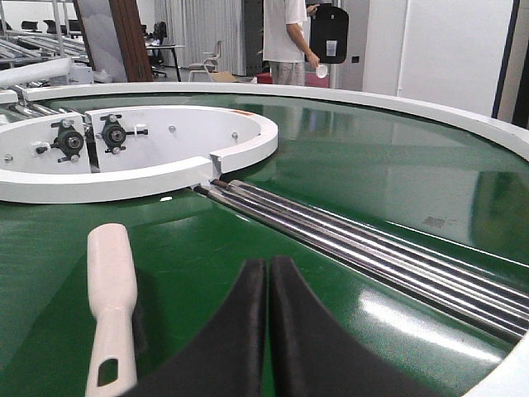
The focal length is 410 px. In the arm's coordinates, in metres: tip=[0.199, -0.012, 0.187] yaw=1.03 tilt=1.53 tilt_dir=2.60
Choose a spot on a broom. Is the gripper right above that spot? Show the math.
Broom: at (111, 284)
Where the gripper would land: below the picture
Error right in the picture ~ -0.120 m
Error up in the picture ~ 0.169 m
Picture right, in the arm's axes = (cos(yaw), sin(yaw)) = (cos(1.03), sin(1.03)) = (0.515, 0.857)
Picture up, in the arm's axes = (-sin(yaw), cos(yaw)) = (-0.857, 0.515)
Move = error right * picture right + error up * picture up = -0.120 * (0.515, 0.857) + 0.169 * (-0.857, 0.515) = (-0.207, -0.016) m
Target = tip + move = (0.199, -0.012) + (-0.207, -0.016) = (-0.008, -0.028) m
Distance to move = sqrt((-0.207)**2 + (-0.016)**2) = 0.208 m
Lined up (within 0.02 m)? 0.208 >= 0.02, so no
